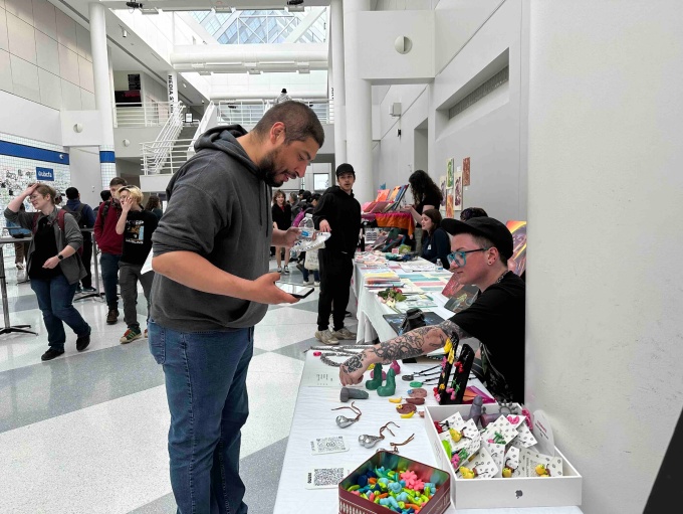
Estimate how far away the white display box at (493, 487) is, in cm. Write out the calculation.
Endpoints: (425, 410), (580, 504)
True size: about 36.5 cm
Apparent size = sqrt((580 - 425)^2 + (504 - 410)^2) = 181 px
Focal length: about 460 px
Depth = focal length * true size / apparent size = 460 * 36.5 / 181 = 92.8 cm
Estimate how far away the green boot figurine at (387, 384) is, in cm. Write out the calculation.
Endpoints: (390, 367), (387, 396)
True size: about 9.4 cm
Apparent size = sqrt((390 - 387)^2 + (396 - 367)^2) = 29 px
Depth = focal length * true size / apparent size = 460 * 9.4 / 29 = 149.1 cm
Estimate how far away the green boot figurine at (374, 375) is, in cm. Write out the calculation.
Endpoints: (381, 363), (368, 389)
True size: about 9.8 cm
Apparent size = sqrt((381 - 368)^2 + (389 - 363)^2) = 29 px
Depth = focal length * true size / apparent size = 460 * 9.8 / 29 = 155.4 cm
